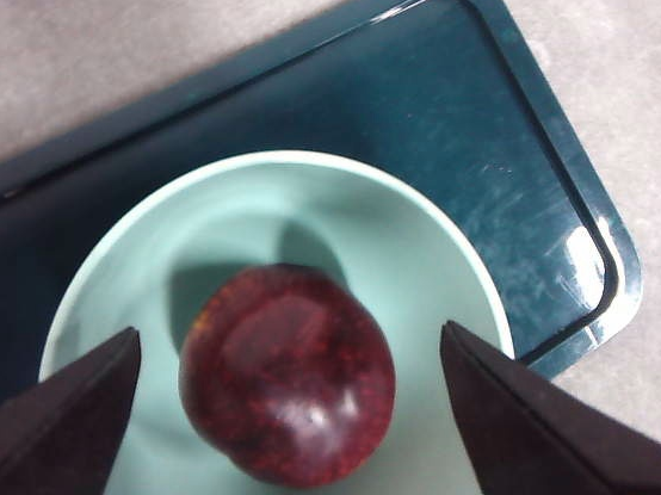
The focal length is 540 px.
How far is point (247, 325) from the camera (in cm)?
14.5
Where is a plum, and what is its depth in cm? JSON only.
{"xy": [289, 373], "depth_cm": 13.6}
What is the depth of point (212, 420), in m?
0.14
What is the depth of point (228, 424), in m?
0.14
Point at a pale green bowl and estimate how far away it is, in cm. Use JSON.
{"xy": [426, 246], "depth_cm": 16.3}
